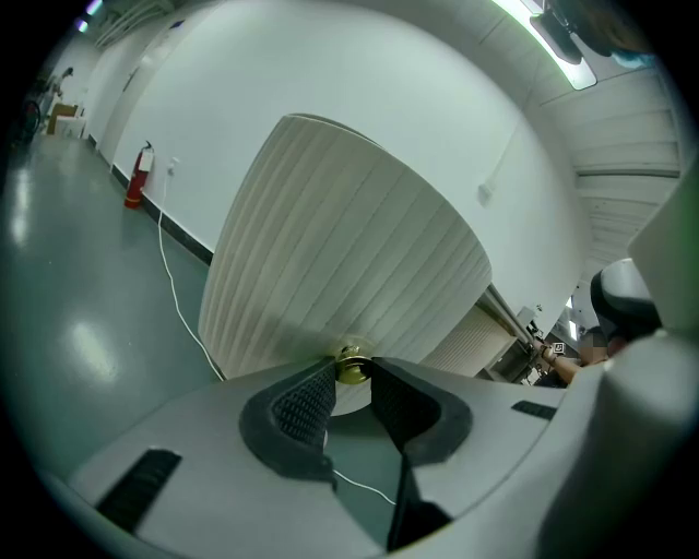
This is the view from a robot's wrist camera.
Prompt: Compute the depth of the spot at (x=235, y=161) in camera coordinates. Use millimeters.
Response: 666 millimeters.

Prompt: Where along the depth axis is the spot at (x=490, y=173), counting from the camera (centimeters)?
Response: 71.8 centimeters.

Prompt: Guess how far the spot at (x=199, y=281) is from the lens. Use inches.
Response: 27.9 inches.

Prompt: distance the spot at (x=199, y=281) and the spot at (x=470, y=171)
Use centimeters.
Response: 162.4 centimeters.

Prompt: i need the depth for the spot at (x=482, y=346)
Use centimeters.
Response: 52.2 centimeters.

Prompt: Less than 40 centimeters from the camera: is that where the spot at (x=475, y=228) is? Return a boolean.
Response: False

